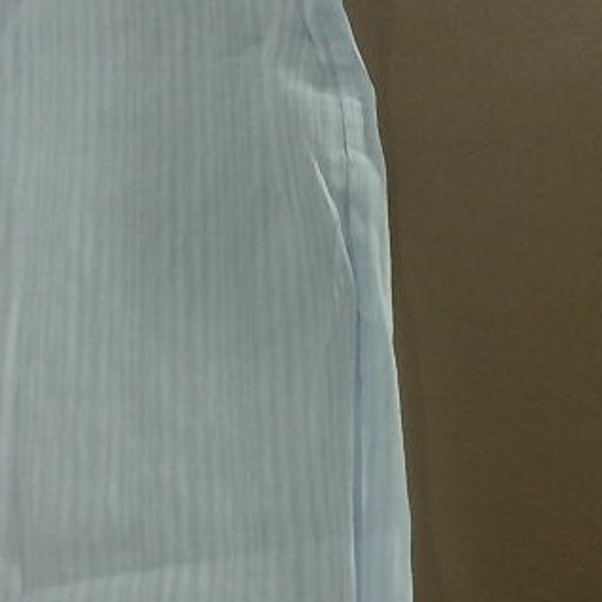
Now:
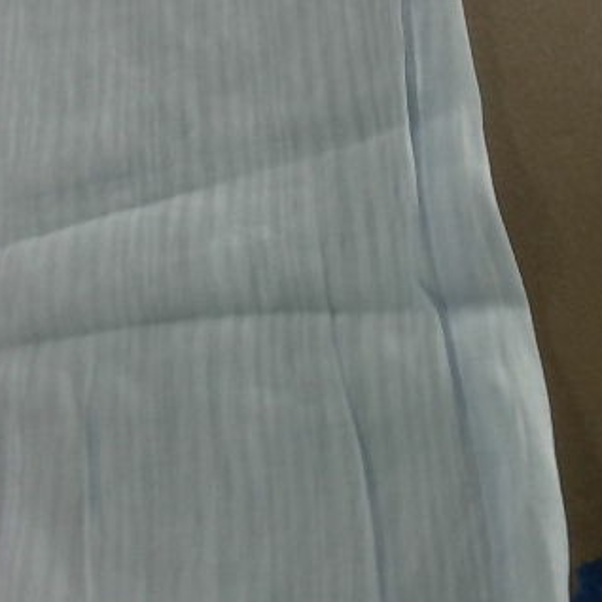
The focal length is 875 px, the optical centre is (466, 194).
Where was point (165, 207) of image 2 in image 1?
[160, 577]
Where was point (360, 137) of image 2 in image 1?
[315, 541]
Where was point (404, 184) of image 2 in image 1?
[347, 591]
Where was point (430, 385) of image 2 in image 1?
out of view
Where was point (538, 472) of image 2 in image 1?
out of view
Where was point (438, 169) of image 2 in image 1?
[374, 582]
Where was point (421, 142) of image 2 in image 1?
[362, 555]
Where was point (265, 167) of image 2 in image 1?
[240, 555]
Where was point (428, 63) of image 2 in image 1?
[373, 479]
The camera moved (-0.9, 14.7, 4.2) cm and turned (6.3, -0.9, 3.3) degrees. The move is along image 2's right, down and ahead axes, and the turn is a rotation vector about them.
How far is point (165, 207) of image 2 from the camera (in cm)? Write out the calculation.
Same point in image 1: (160, 577)
Lens distortion: small
Corrected for the turn = (160, 577) rotated by (-6.3, 0.9, -3.3) degrees = (185, 713)
Parallax in y = 713 - 207 = 506 px
Pixels from centre = 713 - 194 = 519 px
Depth = (focal length × move down - pixels from centre × move ahead) / parallax = (875 × 14.7 - 519 × 4.2) / 506 = (12862.5 - 2179.8) / 506 = 10682.7 / 506 = 21.1 cm
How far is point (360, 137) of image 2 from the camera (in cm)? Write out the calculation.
Same point in image 1: (315, 541)
Lens distortion: small
Corrected for the turn = (315, 541) rotated by (-6.3, 0.9, -3.3) degrees = (346, 665)
Parallax in y = 665 - 137 = 528 px
Pixels from centre = 665 - 194 = 471 px
Depth = (focal length × move down - pixels from centre × move ahead) / parallax = (875 × 14.7 - 471 × 4.2) / 528 = (12862.5 - 1978.2) / 528 = 10884.3 / 528 = 20.6 cm
